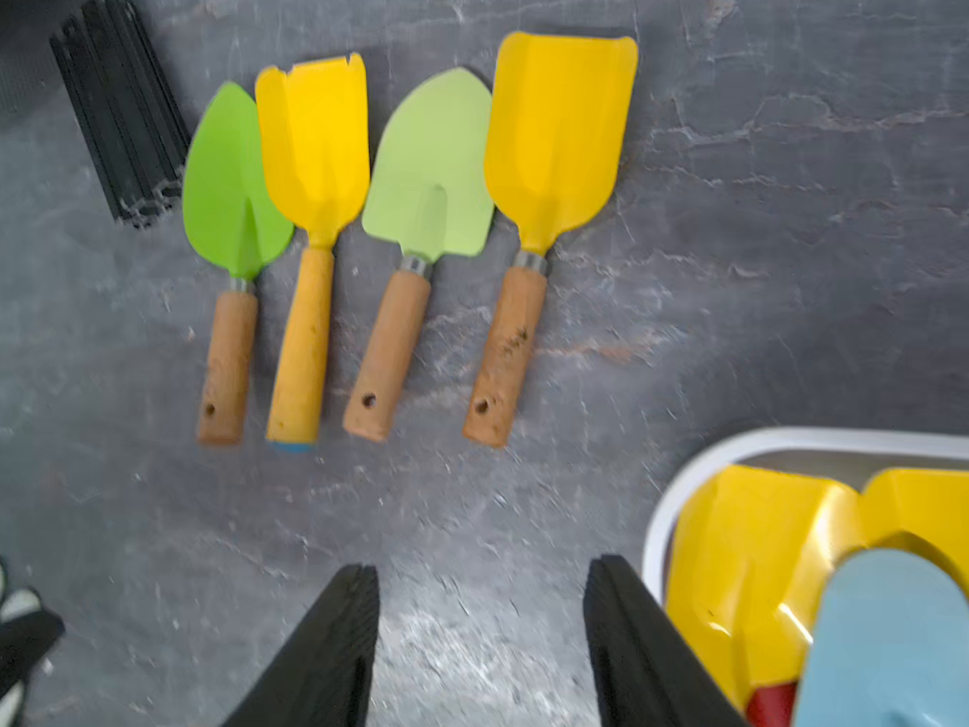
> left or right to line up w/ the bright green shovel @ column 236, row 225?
left
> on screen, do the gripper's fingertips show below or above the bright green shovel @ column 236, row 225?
below
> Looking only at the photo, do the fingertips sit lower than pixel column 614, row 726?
no
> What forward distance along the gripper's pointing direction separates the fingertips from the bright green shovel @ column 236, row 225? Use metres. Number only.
0.230
